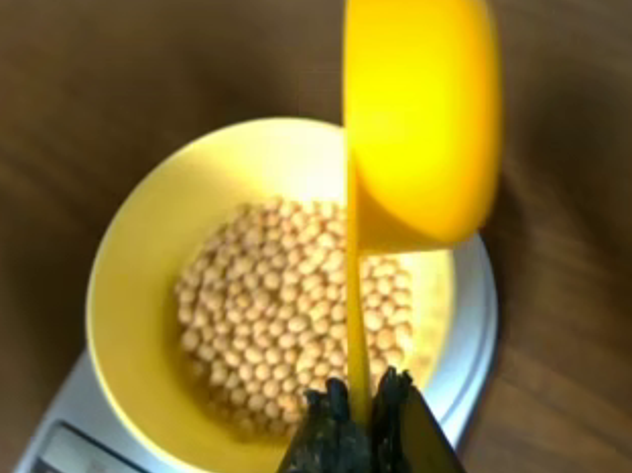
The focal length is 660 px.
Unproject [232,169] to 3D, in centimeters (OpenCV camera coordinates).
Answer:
(-3.0, -2.5, 24.3)

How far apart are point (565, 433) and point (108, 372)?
17.5 centimetres

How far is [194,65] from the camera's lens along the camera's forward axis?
1.150 ft

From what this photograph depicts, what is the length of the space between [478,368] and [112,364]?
0.432 feet

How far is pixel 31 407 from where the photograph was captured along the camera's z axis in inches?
11.91

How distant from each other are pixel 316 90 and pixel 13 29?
185mm

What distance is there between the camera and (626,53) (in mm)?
310

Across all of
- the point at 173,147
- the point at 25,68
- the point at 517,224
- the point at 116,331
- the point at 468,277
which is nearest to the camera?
the point at 116,331

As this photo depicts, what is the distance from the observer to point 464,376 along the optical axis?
240 millimetres

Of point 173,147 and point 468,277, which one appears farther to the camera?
point 173,147

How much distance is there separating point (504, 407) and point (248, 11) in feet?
0.789

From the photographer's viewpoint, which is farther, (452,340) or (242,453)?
(452,340)

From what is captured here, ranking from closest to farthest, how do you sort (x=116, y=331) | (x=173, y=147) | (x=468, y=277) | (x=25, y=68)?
(x=116, y=331)
(x=468, y=277)
(x=173, y=147)
(x=25, y=68)

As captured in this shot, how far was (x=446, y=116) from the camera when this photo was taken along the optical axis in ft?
0.359

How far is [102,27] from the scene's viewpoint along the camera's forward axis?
1.215ft

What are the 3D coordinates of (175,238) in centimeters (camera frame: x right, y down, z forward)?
(-5.2, 0.0, 24.8)

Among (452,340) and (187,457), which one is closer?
(187,457)

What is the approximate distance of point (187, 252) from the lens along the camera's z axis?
0.254 meters

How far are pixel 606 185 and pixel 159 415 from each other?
21.2 centimetres

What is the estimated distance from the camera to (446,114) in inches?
4.30

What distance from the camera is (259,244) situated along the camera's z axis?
25.5 cm

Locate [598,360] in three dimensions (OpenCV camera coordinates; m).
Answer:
(0.116, 0.051, 0.266)

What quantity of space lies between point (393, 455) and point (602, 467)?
0.215m
